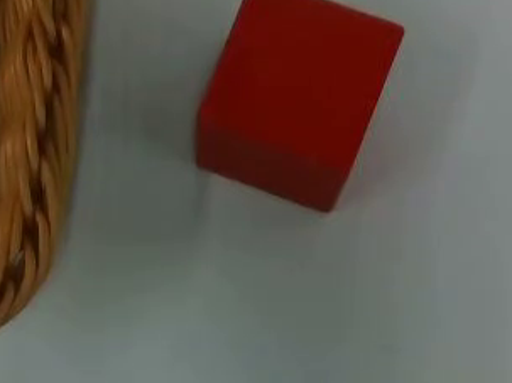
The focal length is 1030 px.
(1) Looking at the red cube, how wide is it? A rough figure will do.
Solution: 49 millimeters
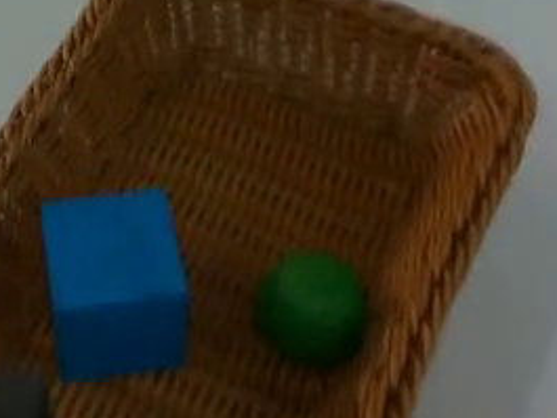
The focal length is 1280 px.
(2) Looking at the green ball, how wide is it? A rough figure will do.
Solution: 43 millimeters
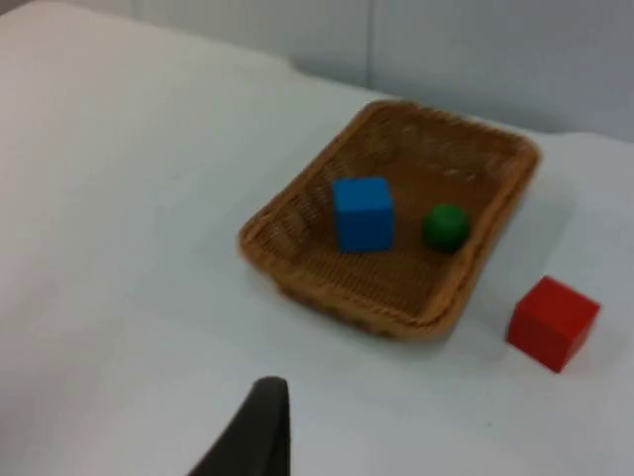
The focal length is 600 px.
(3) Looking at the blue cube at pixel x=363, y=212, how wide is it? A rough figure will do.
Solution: 52 millimeters
